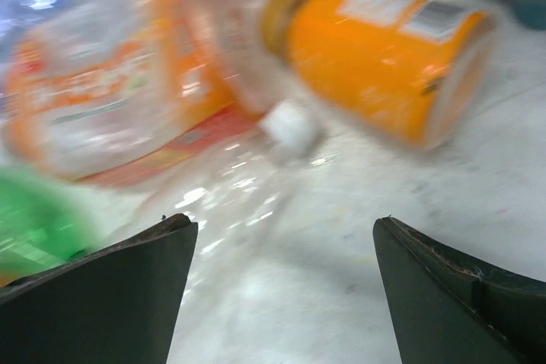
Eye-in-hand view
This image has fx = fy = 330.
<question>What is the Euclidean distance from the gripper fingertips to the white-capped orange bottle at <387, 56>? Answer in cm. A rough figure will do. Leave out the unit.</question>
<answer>8</answer>
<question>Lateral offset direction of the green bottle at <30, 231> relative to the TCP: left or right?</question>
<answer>left</answer>
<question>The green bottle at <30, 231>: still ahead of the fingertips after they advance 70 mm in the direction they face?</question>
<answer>No.</answer>
